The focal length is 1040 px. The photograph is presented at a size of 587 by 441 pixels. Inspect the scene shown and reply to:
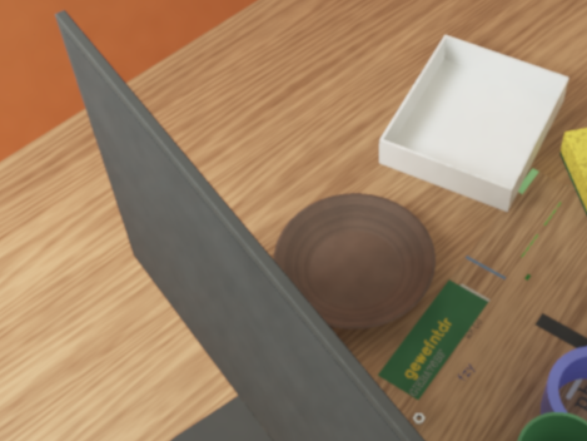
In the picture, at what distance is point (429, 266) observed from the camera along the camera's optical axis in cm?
107.7

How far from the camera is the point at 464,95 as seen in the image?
1.24 meters

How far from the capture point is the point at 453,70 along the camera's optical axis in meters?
1.26

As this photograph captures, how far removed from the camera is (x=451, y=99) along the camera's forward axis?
1.23 m

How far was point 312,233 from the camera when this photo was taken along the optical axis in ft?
3.69

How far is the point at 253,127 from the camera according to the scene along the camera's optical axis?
1.23m

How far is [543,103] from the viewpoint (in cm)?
122.2

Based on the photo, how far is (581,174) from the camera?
3.673ft

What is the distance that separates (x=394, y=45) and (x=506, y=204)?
0.28m

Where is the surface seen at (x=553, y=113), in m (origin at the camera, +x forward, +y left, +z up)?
(1.188, -0.301, 0.124)

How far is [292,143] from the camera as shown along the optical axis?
1.21 metres

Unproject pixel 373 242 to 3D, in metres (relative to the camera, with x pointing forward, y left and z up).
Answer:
(1.120, -0.086, -0.024)

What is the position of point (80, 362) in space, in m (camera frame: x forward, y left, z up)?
(1.062, 0.211, -0.141)
